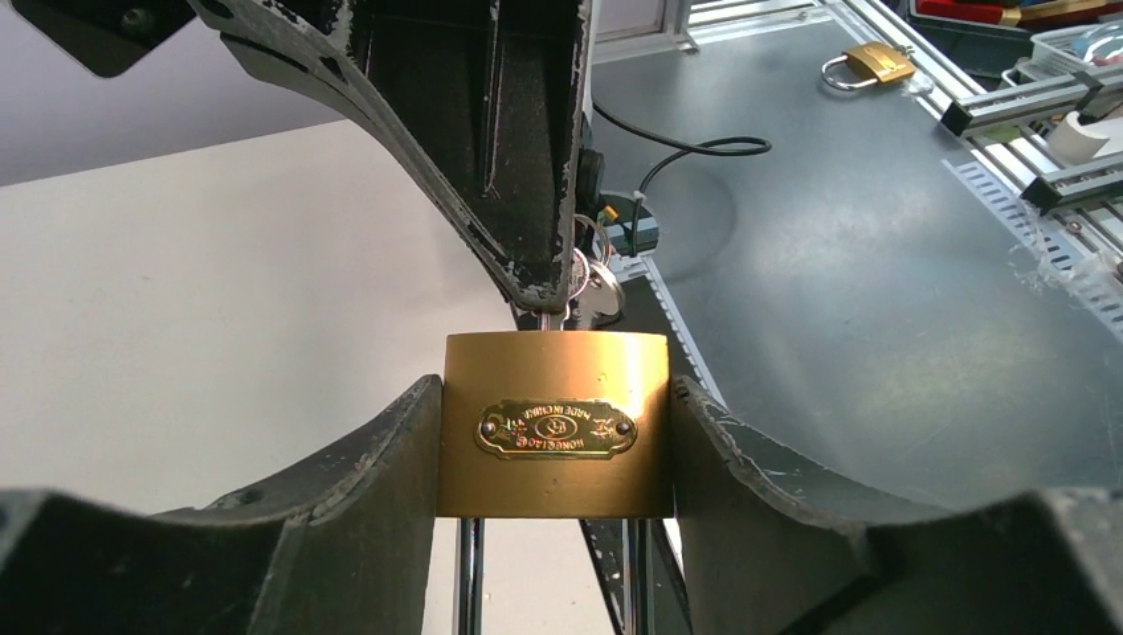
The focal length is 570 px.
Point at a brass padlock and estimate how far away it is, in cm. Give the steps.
Position in the image: (555, 443)
Opposite edges: (554, 332), (554, 517)
Span in the image = 517 - 332 = 185 px
Real span ≈ 4.4 cm
Distance from the camera = focal length · real span / span in the image = 570 · 4.4 / 185 = 13.6 cm
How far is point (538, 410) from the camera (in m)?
0.136
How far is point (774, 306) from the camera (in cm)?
48.6
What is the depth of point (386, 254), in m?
0.523
